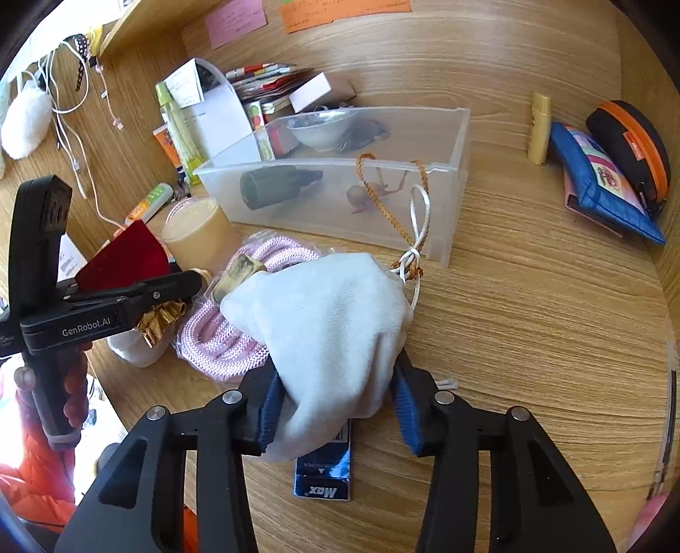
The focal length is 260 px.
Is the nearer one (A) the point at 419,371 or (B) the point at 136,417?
(A) the point at 419,371

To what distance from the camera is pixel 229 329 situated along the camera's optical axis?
15.5cm

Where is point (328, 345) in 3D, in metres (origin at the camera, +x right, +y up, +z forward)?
(-0.002, -0.023, 0.094)

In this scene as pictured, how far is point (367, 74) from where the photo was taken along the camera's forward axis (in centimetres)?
30.8

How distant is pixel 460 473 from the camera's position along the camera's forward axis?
4.5 centimetres

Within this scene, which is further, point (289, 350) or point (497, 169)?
point (497, 169)

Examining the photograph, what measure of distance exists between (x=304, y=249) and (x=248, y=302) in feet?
0.242

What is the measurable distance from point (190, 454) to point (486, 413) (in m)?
0.162

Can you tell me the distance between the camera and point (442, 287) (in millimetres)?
168

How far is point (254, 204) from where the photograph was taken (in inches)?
9.40

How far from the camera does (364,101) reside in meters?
0.347

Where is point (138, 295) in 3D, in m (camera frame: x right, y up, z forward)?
(-0.123, -0.007, 0.130)

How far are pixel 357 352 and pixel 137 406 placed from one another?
0.188 meters

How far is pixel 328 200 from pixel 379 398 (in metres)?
0.143

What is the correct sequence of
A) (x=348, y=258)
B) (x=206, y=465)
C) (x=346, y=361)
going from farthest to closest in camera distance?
(x=348, y=258) > (x=346, y=361) > (x=206, y=465)

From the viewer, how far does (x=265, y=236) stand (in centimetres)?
19.5

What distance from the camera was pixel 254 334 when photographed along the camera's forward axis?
117mm

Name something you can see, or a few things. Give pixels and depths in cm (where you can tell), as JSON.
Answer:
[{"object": "orange-black case", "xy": [633, 145]}, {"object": "blue Max box", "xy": [325, 472], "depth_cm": 10.3}, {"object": "blue pouch", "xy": [604, 179]}, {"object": "white cloth drawstring pouch", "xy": [336, 323], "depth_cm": 9.8}]
